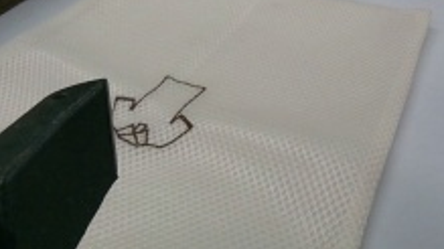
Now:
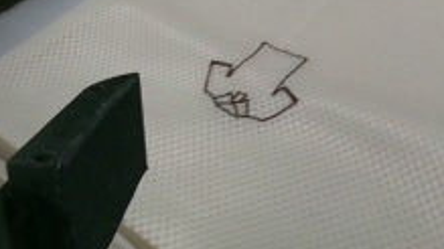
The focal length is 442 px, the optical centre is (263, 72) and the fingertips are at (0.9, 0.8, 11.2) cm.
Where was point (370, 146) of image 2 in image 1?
[255, 162]
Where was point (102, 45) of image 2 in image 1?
[12, 90]
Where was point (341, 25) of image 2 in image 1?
[239, 55]
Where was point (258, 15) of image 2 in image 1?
[163, 51]
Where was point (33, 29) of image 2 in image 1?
out of view
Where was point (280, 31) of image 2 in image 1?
[183, 64]
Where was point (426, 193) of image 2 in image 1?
[302, 200]
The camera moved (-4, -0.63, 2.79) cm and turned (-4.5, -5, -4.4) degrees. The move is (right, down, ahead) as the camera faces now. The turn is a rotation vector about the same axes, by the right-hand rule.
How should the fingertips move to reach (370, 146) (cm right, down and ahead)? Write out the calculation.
Same point in image 1: (255, 162)
Lens distortion: small
With the camera's turn undone = (255, 162) rotated by (4.5, 5, 4.4) degrees = (288, 127)
Disparity in x = 288 - 370 = -82 px
Pixels from centre = 288 - 263 = 25 px
Depth = (focal length × move right - pixels from centre × move ahead) / disparity = (442 × (-4) - 25 × 2.79) / (-82) = (-1768 - 69.75) / (-82) = -1837.75 / (-82) = 22.4 cm
Right of the camera = (x - centre x) × depth / focal length = (370 - 263) × 22.4 / 442 = 5.4 cm
Down from the camera = (y - centre y) × depth / focal length = (146 - 72) × 22.4 / 442 = 3.8 cm
From the fingertips = (right, down, depth) - fingertips = (5.4, 3.8, 22.4) - (0.9, 0.8, 11.2) = (4.5, 3.0, 11.2) cm
Between the fingers? no
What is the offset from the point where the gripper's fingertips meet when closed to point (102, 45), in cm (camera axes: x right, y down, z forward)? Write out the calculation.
Same point in image 1: (12, 90)
Lens distortion: small
With the camera's turn undone = (12, 90) rotated by (4.5, 5, 4.4) degrees = (61, 38)
Disparity in x = 61 - 102 = -41 px
Pixels from centre = 61 - 263 = -202 px
Depth = (focal length × move right - pixels from centre × move ahead) / disparity = (442 × (-4) - (-202) × 2.79) / (-41) = (-1768 - (-563.58)) / (-41) = -1204.42 / (-41) = 29.4 cm
Right of the camera = (x - centre x) × depth / focal length = (102 - 263) × 29.4 / 442 = -10.7 cm
Down from the camera = (y - centre y) × depth / focal length = (45 - 72) × 29.4 / 442 = -1.8 cm
From the fingertips = (right, down, depth) - fingertips = (-10.7, -1.8, 29.4) - (0.9, 0.8, 11.2) = (-11.6, -2.6, 18.2) cm
Between the fingers? no
